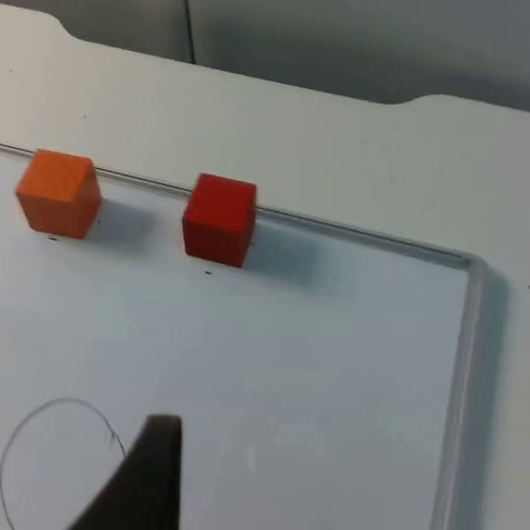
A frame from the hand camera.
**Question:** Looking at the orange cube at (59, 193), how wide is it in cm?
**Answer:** 7.2 cm

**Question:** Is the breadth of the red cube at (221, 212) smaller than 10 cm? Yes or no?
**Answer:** Yes

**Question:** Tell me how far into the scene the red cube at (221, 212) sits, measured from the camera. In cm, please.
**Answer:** 51.6 cm

